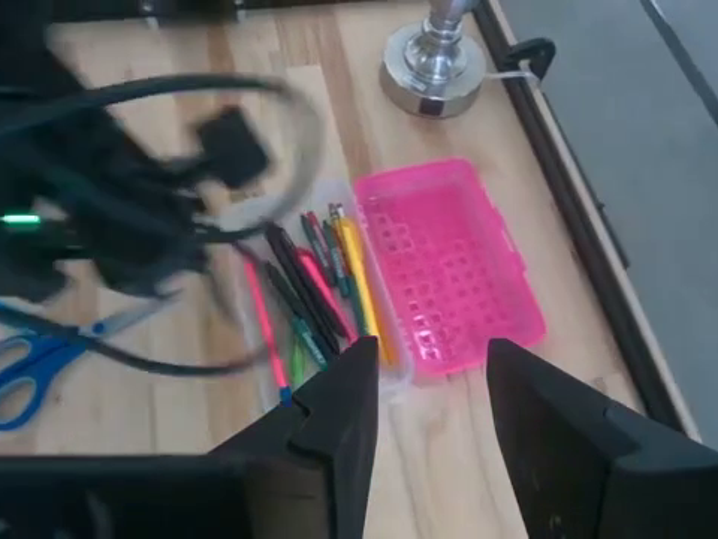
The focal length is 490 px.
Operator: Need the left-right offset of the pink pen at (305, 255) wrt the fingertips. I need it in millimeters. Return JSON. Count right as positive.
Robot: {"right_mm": -94}
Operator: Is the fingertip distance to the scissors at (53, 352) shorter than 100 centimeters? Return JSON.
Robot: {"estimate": true}
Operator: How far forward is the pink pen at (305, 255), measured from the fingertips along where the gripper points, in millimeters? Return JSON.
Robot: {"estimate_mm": 360}
